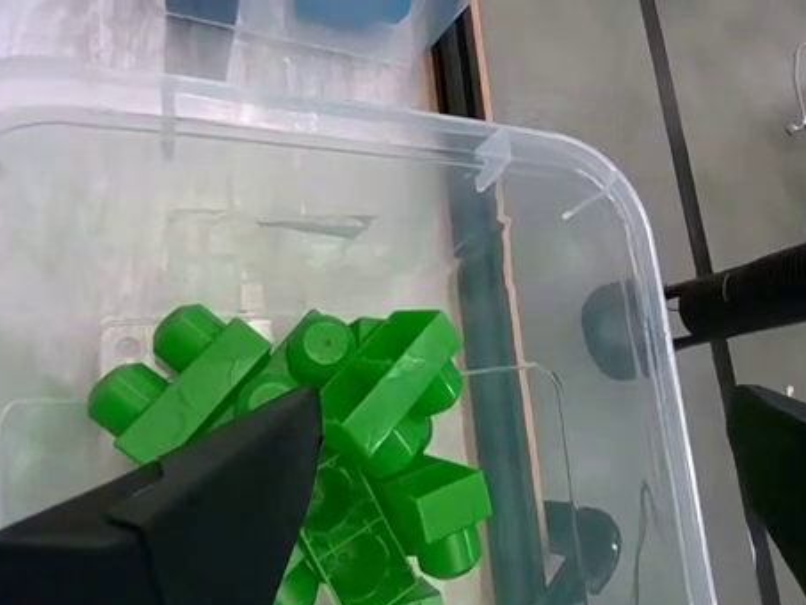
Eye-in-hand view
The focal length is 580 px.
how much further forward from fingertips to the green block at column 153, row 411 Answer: roughly 8.9cm
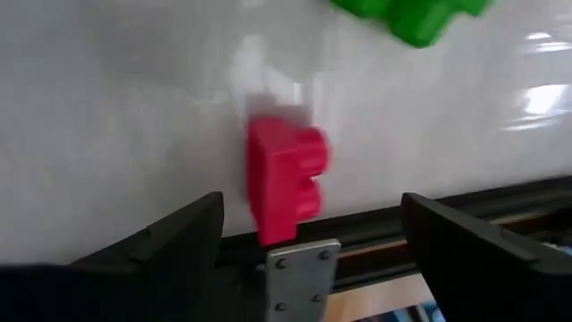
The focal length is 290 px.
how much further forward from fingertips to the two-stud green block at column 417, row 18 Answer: roughly 2.8cm
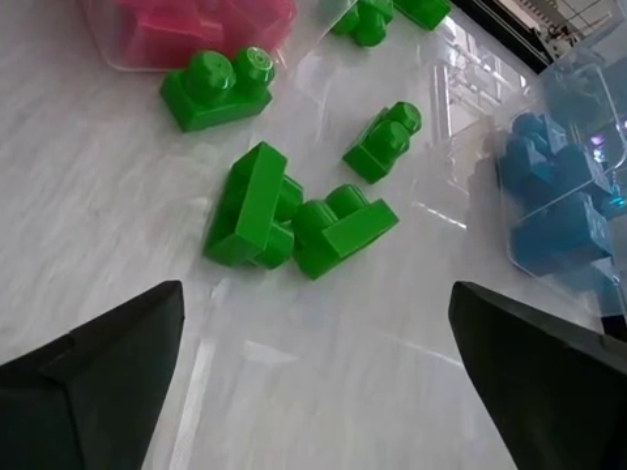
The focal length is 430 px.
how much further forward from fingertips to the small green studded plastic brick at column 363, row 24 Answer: roughly 32.0cm
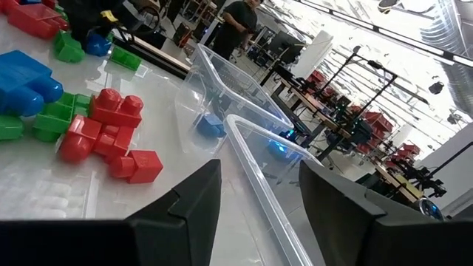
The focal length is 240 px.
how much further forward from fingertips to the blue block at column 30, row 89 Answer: roughly 14.8cm
